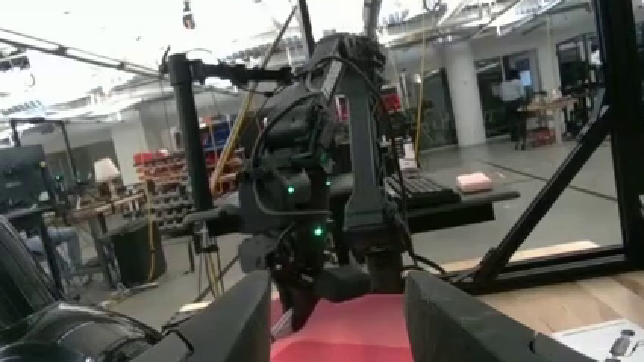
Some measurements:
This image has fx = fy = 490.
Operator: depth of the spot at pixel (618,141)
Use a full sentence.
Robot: Relative to the camera, the spot at pixel (618,141) sits at a depth of 0.700 m.
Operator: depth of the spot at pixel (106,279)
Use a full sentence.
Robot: Relative to the camera, the spot at pixel (106,279) sits at a depth of 3.611 m.
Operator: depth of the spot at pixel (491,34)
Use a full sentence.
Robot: Relative to the camera, the spot at pixel (491,34) sits at a depth of 4.802 m.
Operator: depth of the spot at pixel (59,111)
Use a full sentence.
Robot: Relative to the camera, the spot at pixel (59,111) sits at a depth of 4.535 m.
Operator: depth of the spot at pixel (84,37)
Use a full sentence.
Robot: Relative to the camera, the spot at pixel (84,37) sits at a depth of 4.162 m.
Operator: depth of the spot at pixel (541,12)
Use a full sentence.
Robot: Relative to the camera, the spot at pixel (541,12) sits at a depth of 4.766 m.
